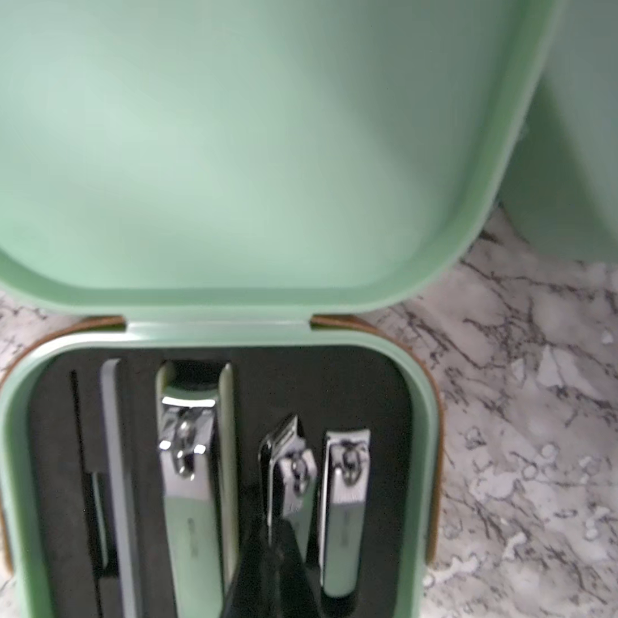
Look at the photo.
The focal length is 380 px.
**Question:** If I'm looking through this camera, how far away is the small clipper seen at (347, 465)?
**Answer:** 0.099 m.

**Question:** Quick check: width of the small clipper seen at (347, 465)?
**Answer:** 0.012 m.

